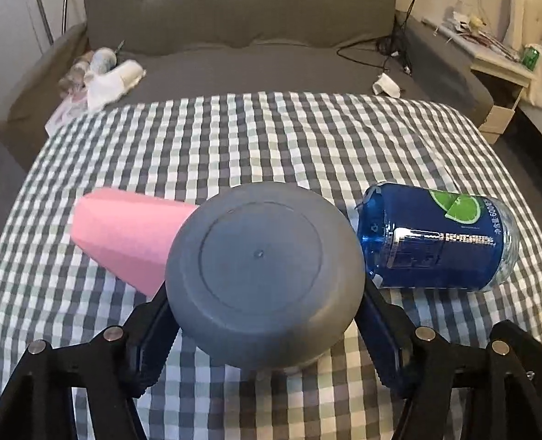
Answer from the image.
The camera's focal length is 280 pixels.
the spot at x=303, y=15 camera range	791 millimetres
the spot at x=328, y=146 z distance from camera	262 millimetres
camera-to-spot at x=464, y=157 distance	273 millimetres
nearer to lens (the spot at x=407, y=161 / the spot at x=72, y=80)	the spot at x=407, y=161
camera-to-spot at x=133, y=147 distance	259 millimetres
